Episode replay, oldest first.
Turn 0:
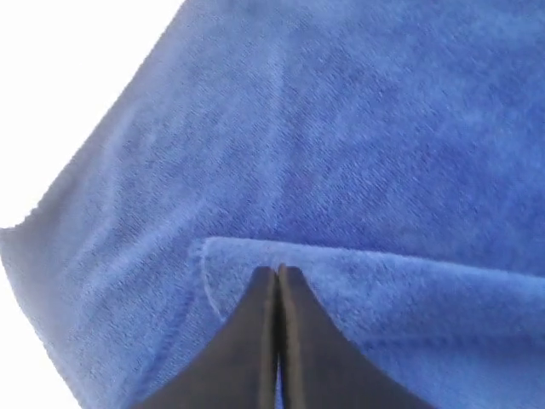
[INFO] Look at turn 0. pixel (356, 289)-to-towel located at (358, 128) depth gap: 2.5 cm.
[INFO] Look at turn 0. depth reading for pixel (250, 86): 20.3 cm.
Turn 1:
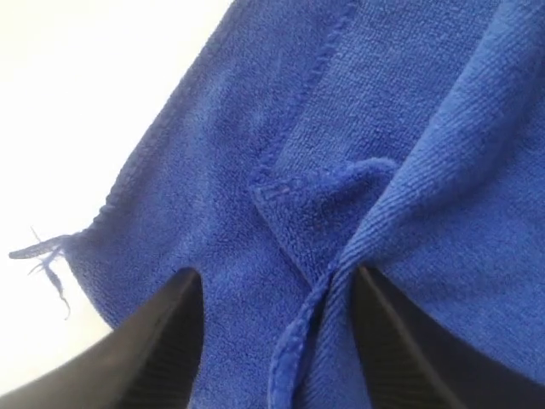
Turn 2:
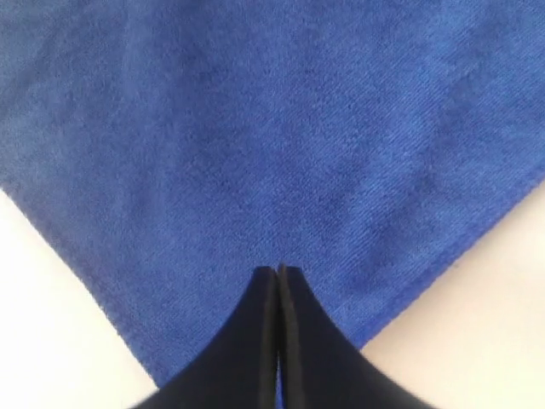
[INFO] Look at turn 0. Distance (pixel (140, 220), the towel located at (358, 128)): 11.6 cm.
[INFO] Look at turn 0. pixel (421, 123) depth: 16.8 cm.
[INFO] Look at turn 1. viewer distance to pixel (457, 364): 7.1 cm.
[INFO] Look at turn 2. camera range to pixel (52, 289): 16.9 cm.
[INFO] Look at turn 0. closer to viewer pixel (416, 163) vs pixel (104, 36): Pixel (416, 163).
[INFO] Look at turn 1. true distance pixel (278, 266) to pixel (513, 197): 8.4 cm.
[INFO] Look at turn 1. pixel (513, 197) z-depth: 13.5 cm.
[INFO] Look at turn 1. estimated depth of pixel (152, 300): 9.6 cm.
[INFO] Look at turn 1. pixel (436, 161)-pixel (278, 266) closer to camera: Pixel (436, 161).
